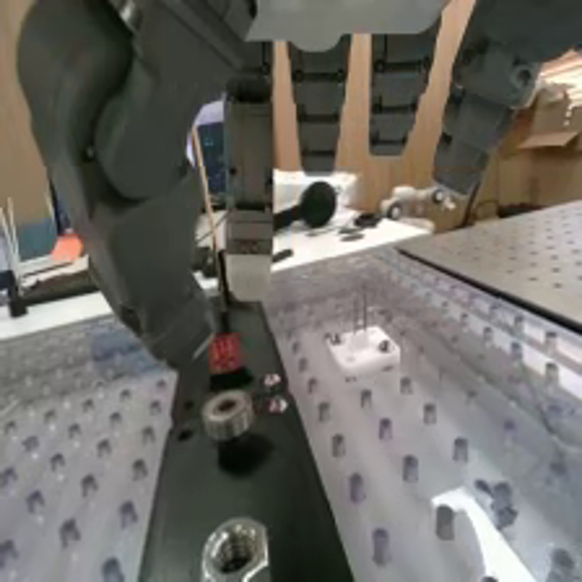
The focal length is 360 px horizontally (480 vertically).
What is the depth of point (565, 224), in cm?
42.0
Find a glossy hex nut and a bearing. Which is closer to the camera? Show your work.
Glossy hex nut: pixel (237, 552), depth ≈ 10.5 cm
Bearing: pixel (229, 422), depth ≈ 15.7 cm
Depths: 10.5 < 15.7
Answer: glossy hex nut
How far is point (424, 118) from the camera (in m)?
2.780
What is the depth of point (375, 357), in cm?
22.0
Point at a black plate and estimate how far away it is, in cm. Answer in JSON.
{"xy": [292, 507], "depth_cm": 13.4}
